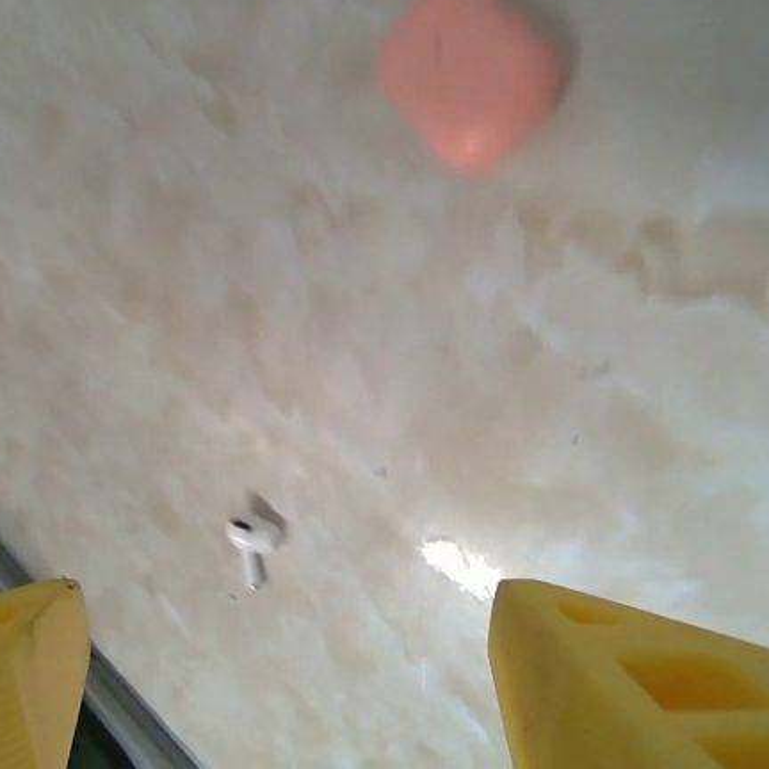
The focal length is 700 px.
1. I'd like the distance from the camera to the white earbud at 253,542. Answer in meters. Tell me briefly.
The depth of the white earbud at 253,542 is 0.286 m.
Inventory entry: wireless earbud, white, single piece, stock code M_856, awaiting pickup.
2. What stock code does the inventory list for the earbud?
M_856
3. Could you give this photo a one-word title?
Gripper
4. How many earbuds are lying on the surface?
There is one earbud on the surface.
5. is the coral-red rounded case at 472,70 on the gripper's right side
yep
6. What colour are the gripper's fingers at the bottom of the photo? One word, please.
Yellow
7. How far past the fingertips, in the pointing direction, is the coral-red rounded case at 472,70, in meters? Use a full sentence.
The forward distance from the fingertips along the tool axis to the coral-red rounded case at 472,70 is 0.153 m.
